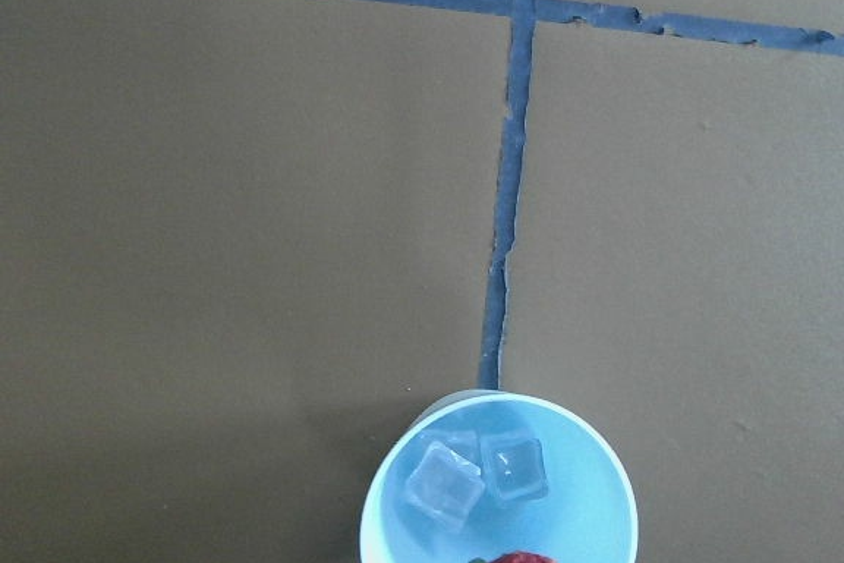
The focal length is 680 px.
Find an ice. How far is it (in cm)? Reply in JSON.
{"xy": [444, 488], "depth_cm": 26.1}
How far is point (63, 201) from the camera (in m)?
0.26
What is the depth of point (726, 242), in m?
0.28
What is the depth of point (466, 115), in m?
0.28
